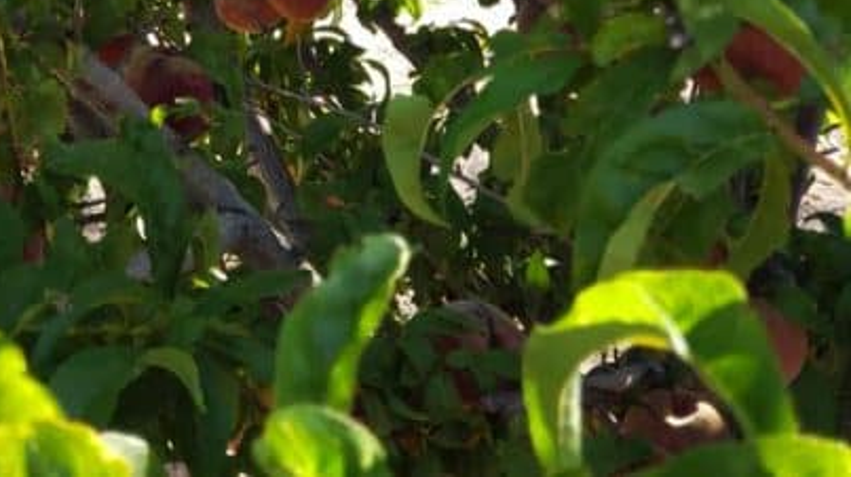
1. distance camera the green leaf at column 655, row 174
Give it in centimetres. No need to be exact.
99 centimetres
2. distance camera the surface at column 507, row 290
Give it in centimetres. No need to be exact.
166 centimetres
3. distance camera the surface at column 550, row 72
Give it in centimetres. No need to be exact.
105 centimetres
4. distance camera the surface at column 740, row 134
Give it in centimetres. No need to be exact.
99 centimetres
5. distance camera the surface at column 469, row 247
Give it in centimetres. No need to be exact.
165 centimetres
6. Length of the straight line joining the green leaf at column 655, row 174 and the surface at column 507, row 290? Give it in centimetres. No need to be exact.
68 centimetres
